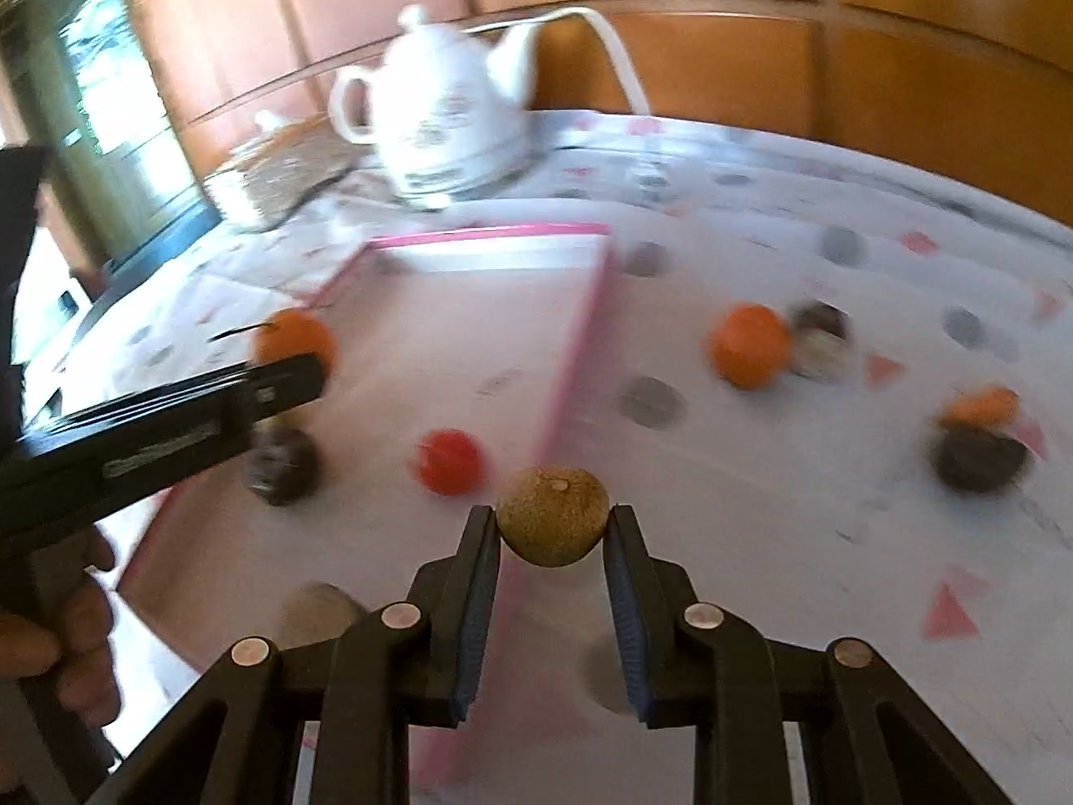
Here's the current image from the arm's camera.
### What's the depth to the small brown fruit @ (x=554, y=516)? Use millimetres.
about 110 mm

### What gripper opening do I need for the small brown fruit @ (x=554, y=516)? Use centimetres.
about 2.6 cm

